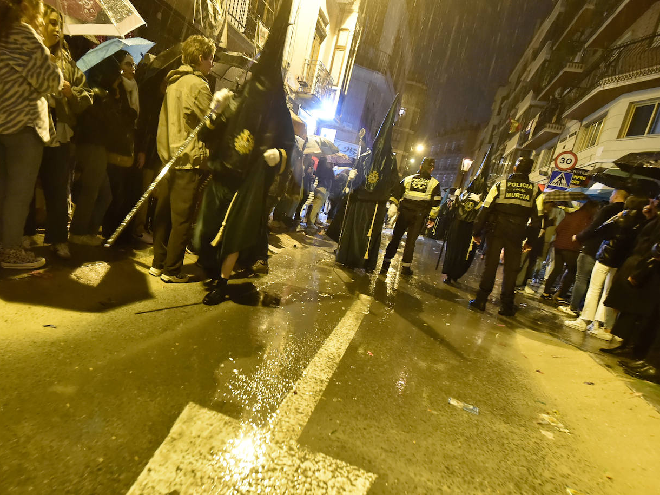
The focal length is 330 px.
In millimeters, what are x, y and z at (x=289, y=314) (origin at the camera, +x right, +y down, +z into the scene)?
(-405, 665, 3309)

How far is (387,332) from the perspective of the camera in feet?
11.0

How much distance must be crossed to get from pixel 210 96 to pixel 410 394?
3.29 meters

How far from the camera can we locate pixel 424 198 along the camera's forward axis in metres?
6.12

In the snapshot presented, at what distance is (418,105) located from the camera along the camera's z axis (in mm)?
59032

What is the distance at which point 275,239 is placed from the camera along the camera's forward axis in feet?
23.6

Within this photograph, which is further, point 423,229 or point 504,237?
point 423,229

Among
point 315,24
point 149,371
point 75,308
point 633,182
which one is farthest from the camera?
point 315,24

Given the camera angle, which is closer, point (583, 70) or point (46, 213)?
point (46, 213)

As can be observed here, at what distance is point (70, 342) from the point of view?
212 cm

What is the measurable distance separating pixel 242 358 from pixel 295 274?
2.53 m

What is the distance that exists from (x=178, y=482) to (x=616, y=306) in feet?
16.6

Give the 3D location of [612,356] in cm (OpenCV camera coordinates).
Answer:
(349, 135, 398)

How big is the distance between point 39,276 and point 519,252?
577cm

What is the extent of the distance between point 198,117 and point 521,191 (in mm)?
4426

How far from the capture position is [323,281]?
484 cm

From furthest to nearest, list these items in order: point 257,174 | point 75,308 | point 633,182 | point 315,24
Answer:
point 315,24, point 633,182, point 257,174, point 75,308

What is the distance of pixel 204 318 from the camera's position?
283cm

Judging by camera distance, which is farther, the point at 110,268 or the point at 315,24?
the point at 315,24

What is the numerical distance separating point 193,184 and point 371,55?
107 feet

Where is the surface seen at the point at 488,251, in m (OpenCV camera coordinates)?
(2.49, 0.06, 5.10)

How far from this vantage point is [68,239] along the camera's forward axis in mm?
3814

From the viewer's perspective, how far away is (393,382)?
2389 millimetres
